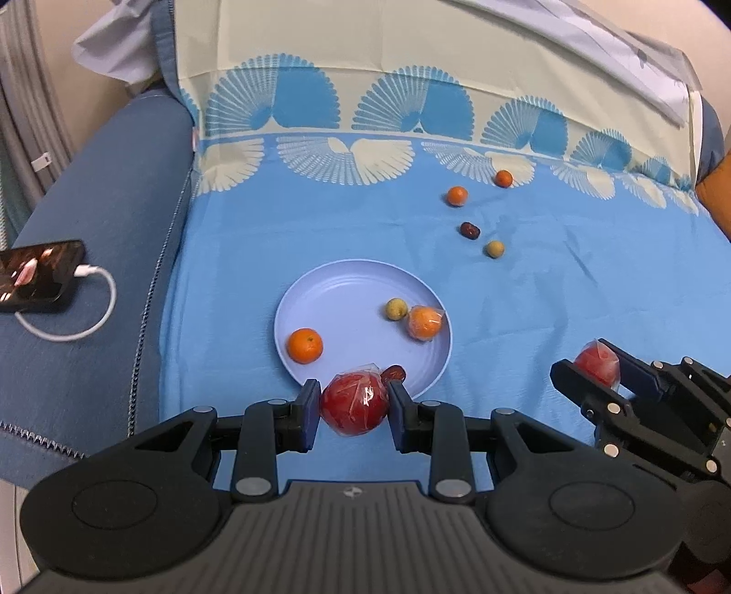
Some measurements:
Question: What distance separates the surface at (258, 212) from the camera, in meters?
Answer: 0.514 m

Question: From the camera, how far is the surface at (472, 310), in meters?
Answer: 0.425 m

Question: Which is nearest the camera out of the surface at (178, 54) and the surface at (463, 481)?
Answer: the surface at (463, 481)

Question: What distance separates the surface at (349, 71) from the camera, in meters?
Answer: 0.540 m

